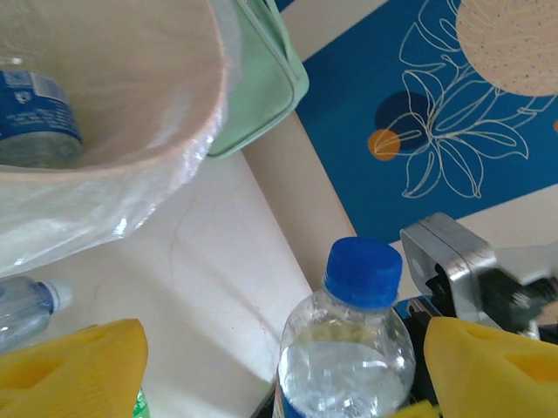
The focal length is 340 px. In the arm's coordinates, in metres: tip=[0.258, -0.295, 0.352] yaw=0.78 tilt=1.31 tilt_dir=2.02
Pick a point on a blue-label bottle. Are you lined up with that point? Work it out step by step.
Blue-label bottle: pixel (35, 113)
Spot straight below the gripper: left of the image
Gap right in the image: about -0.076 m (as if seen from straight overhead; perspective puts the point's pixel right of the landing spot)
Gap up in the image: about 0.154 m
Image right, in the arm's axes = (cos(yaw), sin(yaw)) = (cos(0.78), sin(0.78)) = (0.711, 0.703)
Image up, in the arm's axes = (-sin(yaw), cos(yaw)) = (-0.703, 0.711)
Move = gap right * image right + gap up * image up = -0.076 * (0.711, 0.703) + 0.154 * (-0.703, 0.711) = (-0.162, 0.056) m
Target = tip + move = (0.258, -0.295) + (-0.162, 0.056) = (0.096, -0.239) m
Length of the move = sqrt((-0.162)^2 + 0.056^2) = 0.171 m
Lined up (within 0.02 m)? 0.171 >= 0.02, so no
